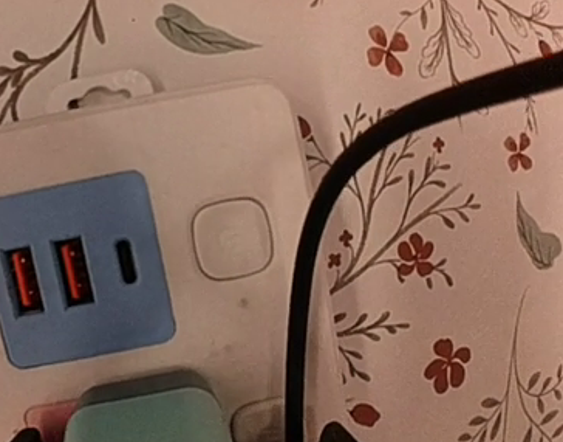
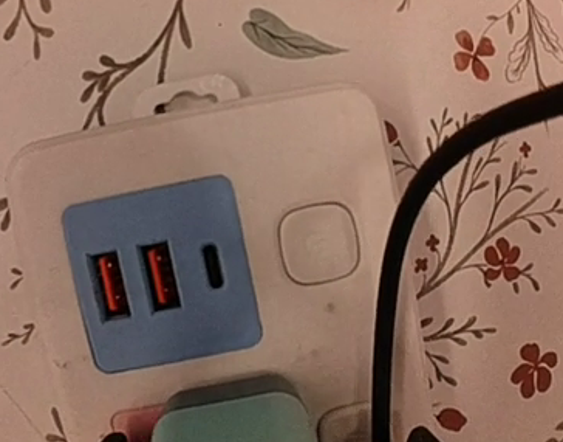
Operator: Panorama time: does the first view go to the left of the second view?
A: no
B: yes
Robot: A
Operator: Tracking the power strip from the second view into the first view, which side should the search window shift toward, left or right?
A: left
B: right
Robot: A
